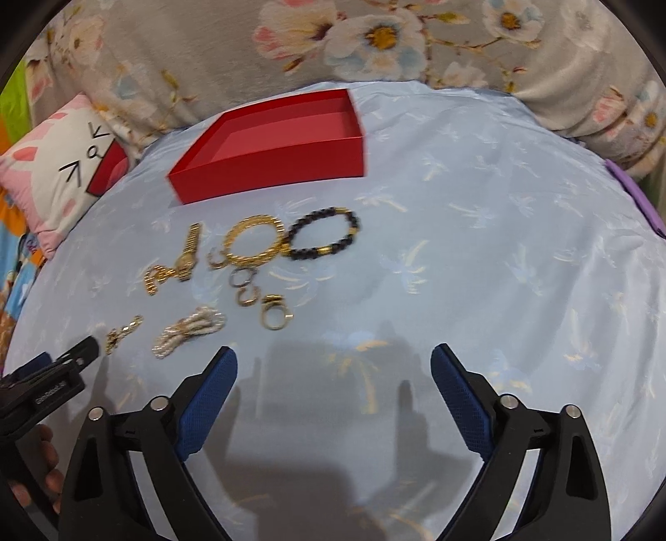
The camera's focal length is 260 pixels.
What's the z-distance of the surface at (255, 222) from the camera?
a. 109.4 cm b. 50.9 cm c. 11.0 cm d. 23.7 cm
d. 23.7 cm

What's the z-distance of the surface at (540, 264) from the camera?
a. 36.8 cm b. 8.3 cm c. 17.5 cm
c. 17.5 cm

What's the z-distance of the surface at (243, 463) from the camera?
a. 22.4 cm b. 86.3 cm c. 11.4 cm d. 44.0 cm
c. 11.4 cm

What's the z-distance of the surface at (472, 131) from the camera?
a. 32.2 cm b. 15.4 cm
a. 32.2 cm

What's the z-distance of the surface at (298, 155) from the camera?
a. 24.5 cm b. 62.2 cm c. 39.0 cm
a. 24.5 cm

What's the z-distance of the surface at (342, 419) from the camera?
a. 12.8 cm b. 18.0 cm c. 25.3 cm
a. 12.8 cm

